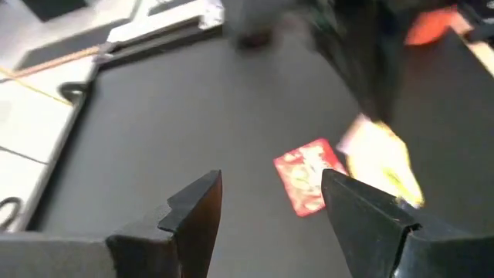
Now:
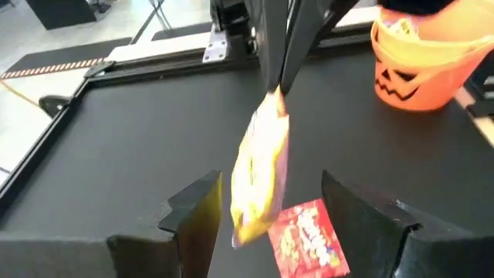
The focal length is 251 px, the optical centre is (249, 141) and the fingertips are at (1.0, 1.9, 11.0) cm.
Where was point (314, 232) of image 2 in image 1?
[321, 167]
